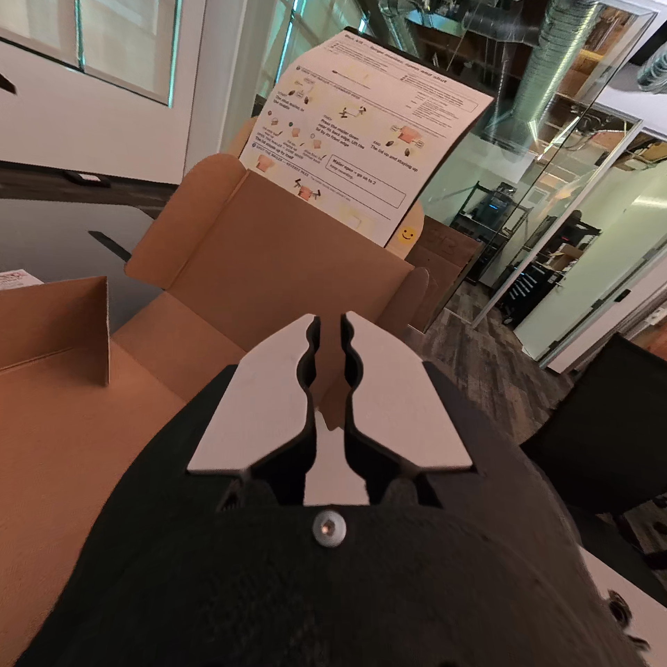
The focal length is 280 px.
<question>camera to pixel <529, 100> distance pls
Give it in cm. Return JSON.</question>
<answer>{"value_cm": 414.3}</answer>
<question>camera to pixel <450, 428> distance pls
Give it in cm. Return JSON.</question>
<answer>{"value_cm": 7.2}</answer>
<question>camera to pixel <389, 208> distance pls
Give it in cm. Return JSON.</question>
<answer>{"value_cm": 38.9}</answer>
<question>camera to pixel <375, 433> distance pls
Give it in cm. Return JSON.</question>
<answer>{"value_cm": 7.1}</answer>
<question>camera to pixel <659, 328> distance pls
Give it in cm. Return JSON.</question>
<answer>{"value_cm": 202.1}</answer>
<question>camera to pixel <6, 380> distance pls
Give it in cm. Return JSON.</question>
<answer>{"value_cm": 30.5}</answer>
